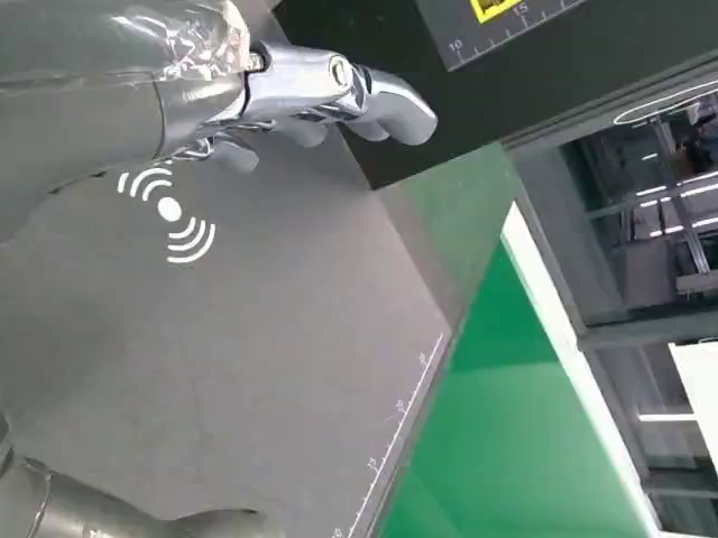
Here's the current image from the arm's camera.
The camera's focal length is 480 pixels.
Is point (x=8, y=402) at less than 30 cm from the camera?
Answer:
yes
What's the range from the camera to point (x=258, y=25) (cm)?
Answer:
30.4
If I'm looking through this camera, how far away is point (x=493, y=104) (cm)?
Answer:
29.3
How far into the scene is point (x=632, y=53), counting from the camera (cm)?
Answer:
25.6
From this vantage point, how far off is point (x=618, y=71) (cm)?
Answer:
26.3
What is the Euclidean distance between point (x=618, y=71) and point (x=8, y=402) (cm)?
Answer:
31.4
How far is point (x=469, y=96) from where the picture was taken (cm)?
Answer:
29.5
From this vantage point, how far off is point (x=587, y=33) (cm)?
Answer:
25.7
